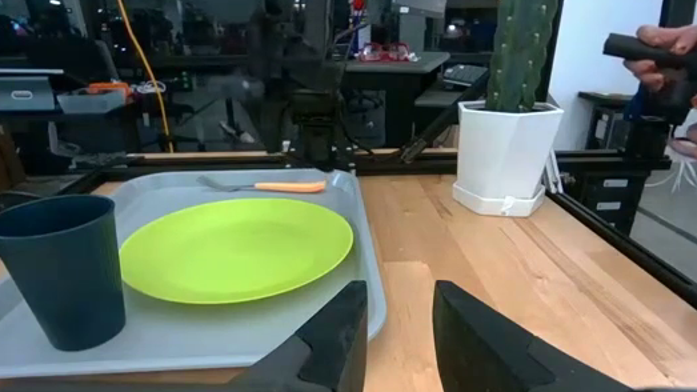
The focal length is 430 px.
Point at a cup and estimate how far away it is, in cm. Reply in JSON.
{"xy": [52, 235], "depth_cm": 28.3}
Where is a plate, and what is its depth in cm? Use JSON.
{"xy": [236, 250], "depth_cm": 48.5}
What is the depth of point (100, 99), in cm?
181.3
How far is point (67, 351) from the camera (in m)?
0.334
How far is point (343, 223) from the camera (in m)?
0.506
